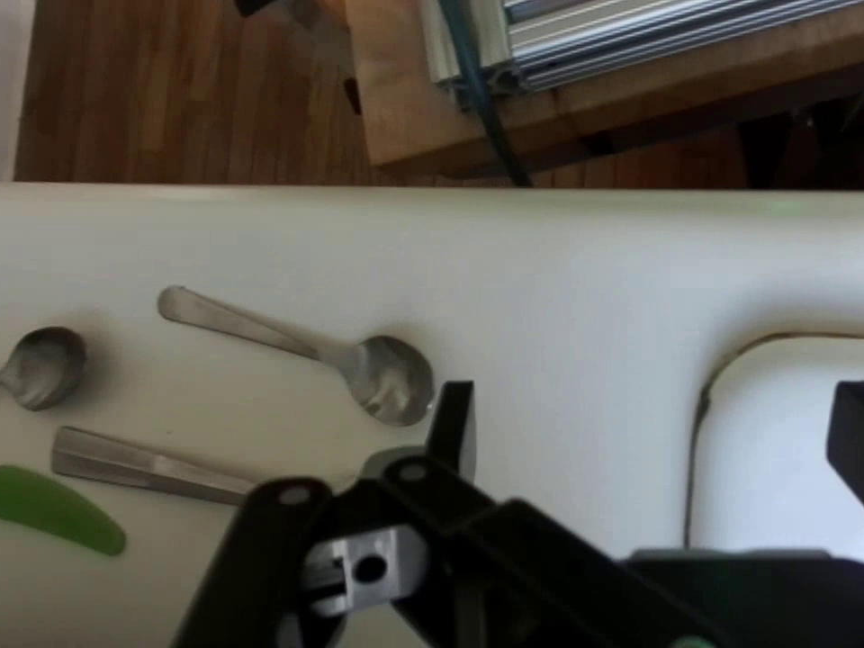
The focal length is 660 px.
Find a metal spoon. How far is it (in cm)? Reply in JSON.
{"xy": [384, 367], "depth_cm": 23.2}
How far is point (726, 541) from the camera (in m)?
0.197
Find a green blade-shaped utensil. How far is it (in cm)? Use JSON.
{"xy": [16, 496], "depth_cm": 28.0}
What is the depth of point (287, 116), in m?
1.402
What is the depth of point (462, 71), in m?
0.285
